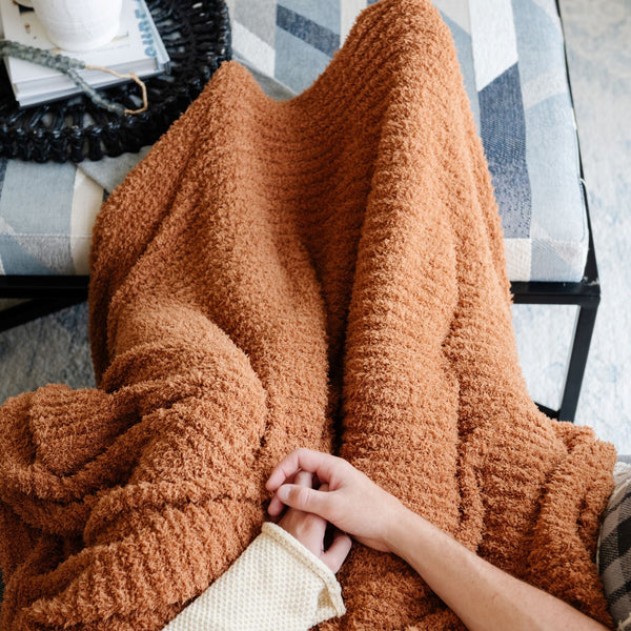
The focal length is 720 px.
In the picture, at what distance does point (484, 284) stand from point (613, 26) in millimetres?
1270

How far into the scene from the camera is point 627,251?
1473 mm

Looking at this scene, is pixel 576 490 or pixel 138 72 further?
pixel 138 72

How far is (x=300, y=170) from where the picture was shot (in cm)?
101

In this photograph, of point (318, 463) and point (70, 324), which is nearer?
point (318, 463)

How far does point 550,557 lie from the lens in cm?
67

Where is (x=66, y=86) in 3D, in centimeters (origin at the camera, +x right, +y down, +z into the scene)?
(-35, -32, 102)

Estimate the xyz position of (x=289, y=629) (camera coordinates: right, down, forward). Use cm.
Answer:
(-2, 28, 65)

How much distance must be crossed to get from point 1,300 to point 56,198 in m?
0.52

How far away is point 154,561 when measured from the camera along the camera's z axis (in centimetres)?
64

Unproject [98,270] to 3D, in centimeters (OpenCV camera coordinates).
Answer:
(-29, -6, 96)

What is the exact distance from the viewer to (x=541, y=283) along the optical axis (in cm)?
103

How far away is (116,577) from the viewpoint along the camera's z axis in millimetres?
633

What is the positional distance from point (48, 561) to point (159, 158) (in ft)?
1.71

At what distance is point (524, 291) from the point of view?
3.35 feet

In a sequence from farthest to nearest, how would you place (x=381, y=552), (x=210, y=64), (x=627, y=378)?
(x=627, y=378)
(x=210, y=64)
(x=381, y=552)

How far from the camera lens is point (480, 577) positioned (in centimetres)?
66

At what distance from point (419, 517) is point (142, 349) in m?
0.35

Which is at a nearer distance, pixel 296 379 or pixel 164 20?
pixel 296 379

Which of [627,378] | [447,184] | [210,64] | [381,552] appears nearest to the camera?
[381,552]

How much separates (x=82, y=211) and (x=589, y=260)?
28.4 inches

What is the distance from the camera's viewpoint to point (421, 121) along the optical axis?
88 centimetres

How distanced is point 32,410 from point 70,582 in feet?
0.66
